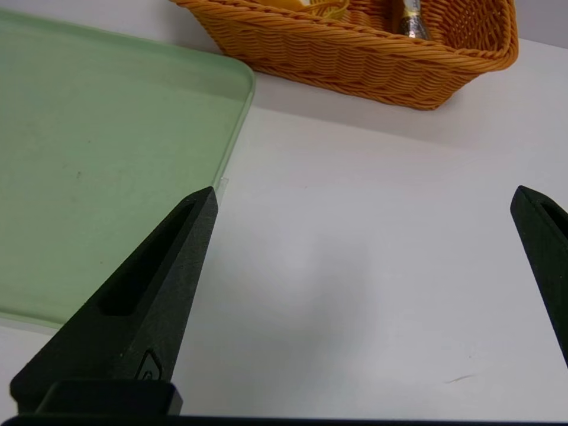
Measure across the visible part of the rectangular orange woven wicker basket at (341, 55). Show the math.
Real span ≈ 25.8 cm
Edges: (226, 54), (517, 54)
Span in pixels = 517 - 226 = 291 px
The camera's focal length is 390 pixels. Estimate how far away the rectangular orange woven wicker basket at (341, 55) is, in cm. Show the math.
Depth = focal length · real span / span in pixels = 390 · 25.8 / 291 = 34.6 cm
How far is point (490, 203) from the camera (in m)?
0.337
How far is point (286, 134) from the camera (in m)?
0.346
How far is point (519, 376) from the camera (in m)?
0.264
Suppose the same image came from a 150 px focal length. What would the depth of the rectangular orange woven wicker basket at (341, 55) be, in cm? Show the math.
Depth = focal length · real span / span in pixels = 150 · 25.8 / 291 = 13.3 cm
